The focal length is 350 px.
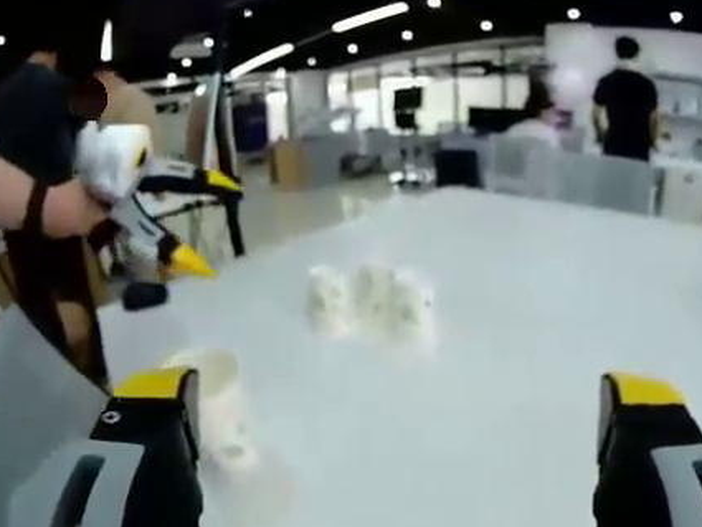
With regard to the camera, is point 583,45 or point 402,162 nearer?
point 583,45

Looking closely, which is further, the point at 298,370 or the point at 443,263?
the point at 443,263

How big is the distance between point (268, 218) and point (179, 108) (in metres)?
3.23

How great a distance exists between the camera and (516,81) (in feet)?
15.35

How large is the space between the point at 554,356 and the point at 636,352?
0.391ft

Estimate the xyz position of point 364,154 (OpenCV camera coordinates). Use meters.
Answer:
(0.211, -1.887, 5.880)

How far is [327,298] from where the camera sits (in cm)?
45.8

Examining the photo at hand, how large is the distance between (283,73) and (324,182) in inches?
81.46

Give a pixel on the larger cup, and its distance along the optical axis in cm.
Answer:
[213,402], 23.2 cm

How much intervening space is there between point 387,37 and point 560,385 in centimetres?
621.9

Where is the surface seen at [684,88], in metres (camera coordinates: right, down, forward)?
(4.191, -2.109, 2.462)

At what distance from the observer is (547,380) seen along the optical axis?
334 millimetres

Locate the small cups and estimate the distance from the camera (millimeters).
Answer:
(370,296), 487 millimeters

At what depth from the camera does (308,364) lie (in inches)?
16.66

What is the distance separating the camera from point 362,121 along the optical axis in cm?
569.6

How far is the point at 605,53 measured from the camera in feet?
10.37

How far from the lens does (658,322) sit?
36.5 centimetres

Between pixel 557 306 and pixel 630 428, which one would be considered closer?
pixel 630 428

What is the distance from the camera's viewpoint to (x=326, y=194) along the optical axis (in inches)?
200.67
